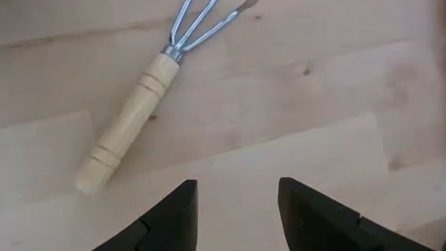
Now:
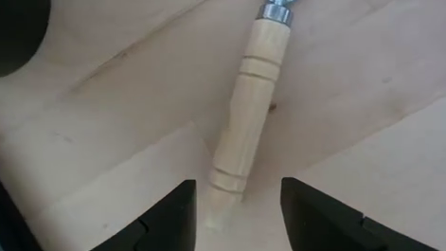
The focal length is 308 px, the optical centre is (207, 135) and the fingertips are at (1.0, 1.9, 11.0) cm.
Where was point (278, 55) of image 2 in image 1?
[167, 81]
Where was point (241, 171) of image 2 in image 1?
[118, 152]
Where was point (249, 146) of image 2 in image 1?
[129, 135]
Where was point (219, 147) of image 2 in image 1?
[107, 130]
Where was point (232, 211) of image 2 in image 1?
[102, 181]
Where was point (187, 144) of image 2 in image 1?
[79, 124]
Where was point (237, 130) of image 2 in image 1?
[124, 120]
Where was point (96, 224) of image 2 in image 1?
out of view
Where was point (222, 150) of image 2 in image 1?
[109, 132]
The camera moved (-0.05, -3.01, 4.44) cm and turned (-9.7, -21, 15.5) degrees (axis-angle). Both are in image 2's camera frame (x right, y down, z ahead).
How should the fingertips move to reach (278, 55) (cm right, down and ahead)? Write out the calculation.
Same point in image 1: (167, 81)
Lens distortion: small
Corrected for the turn = (167, 81) rotated by (9.7, 21, -15.5) degrees = (260, 22)
Shift in y = 22 − 55 = -33 px
Pixels from centre = 22 − 135 = -113 px
Depth = (focal length × move down − pixels from centre × move ahead) ÷ shift = (308 × (-3.01) − (-113) × 4.44) ÷ (-33) = (-927.08 − (-501.72)) ÷ (-33) = -425.36 ÷ (-33) = 12.9 cm
Right of the camera = (x − centre x) × depth ÷ focal length = (278 − 207) × 12.9 ÷ 308 = 3.0 cm
Down from the camera = (y − centre y) × depth ÷ focal length = (55 − 135) × 12.9 ÷ 308 = -3.4 cm
From the fingertips = (right, down, depth) − fingertips = (3.0, -3.4, 12.9) − (1.0, 1.9, 11.0) = (2.0, -5.3, 1.9) cm
Between the fingers? no
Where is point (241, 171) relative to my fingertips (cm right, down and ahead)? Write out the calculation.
Same point in image 1: (118, 152)
Lens distortion: small
Corrected for the turn = (118, 152) rotated by (9.7, 21, -15.5) degrees = (233, 107)
Shift in y = 107 − 171 = -64 px
Pixels from centre = 107 − 135 = -28 px
Depth = (focal length × move down − pixels from centre × move ahead) ÷ shift = (308 × (-3.01) − (-28) × 4.44) ÷ (-64) = (-927.08 − (-124.32)) ÷ (-64) = -802.76 ÷ (-64) = 12.5 cm
Right of the camera = (x − centre x) × depth ÷ focal length = (241 − 207) × 12.5 ÷ 308 = 1.4 cm
Down from the camera = (y − centre y) × depth ÷ focal length = (171 − 135) × 12.5 ÷ 308 = 1.5 cm
From the fingertips = (right, down, depth) − fingertips = (1.4, 1.5, 12.5) − (1.0, 1.9, 11.0) = (0.4, -0.4, 1.5) cm
Between the fingers? no
